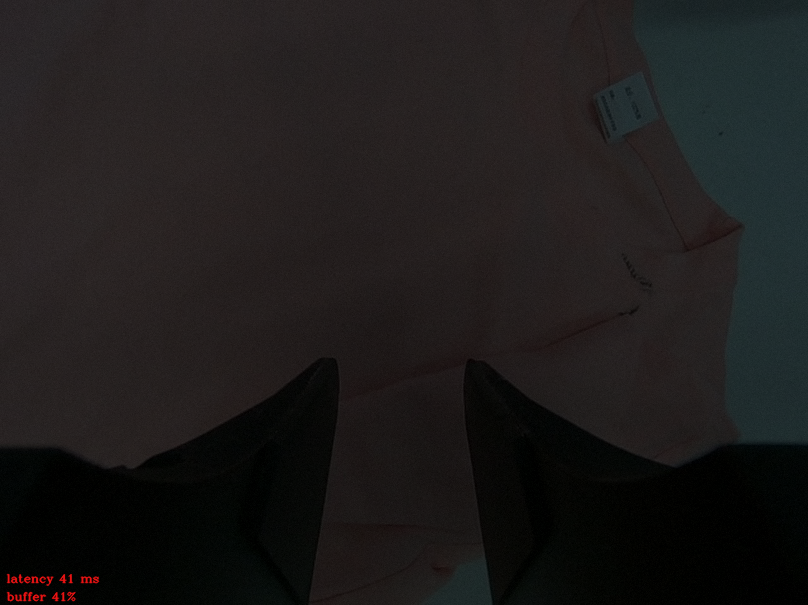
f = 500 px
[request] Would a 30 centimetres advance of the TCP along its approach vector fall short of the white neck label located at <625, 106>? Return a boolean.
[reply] false
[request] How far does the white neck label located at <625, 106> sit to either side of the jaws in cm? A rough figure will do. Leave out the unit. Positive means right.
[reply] +11
